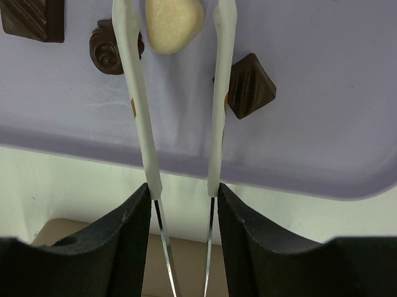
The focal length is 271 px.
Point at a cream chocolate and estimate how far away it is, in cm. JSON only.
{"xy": [173, 10], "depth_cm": 12.3}
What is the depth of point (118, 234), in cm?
8.0
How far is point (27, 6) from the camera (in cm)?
12.7
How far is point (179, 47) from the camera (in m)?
0.14
